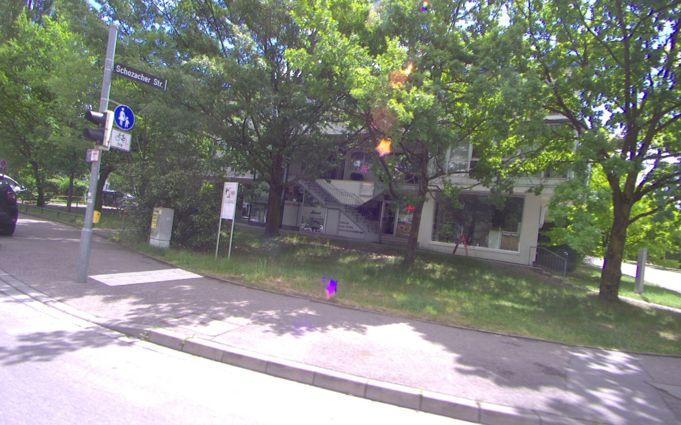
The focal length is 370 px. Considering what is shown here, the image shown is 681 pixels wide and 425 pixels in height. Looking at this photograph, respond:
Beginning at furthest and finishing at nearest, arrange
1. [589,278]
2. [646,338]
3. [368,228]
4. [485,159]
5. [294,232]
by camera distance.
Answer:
[589,278] > [294,232] > [368,228] > [485,159] > [646,338]

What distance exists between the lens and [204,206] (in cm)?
1030

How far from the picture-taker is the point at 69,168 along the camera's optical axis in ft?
57.2

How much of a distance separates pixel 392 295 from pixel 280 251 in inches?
271

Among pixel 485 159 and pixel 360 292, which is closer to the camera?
pixel 360 292

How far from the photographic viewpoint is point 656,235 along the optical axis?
14162 millimetres

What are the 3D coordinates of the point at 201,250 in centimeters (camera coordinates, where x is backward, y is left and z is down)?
(-1130, 426, 113)

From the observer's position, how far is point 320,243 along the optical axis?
17.1m

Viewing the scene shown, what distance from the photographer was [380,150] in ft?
32.1

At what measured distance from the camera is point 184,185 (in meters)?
10.5

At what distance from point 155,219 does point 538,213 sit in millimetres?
16916

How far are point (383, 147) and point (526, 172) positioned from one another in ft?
27.6

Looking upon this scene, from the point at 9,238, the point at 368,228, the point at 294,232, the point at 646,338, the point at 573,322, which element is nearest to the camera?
the point at 646,338

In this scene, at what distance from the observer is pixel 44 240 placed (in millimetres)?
10103

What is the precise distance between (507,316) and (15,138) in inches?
931

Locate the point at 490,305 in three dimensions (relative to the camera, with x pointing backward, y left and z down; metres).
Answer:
(-7.89, -3.24, 1.95)

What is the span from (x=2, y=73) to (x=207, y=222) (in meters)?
16.2

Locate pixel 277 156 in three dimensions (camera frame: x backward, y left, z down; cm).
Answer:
(-1655, 278, -239)

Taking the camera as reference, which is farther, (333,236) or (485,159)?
(333,236)

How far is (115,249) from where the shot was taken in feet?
32.6

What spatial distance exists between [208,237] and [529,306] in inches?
344

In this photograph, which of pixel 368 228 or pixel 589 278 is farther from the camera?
pixel 589 278

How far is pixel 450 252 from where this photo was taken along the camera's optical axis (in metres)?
20.0
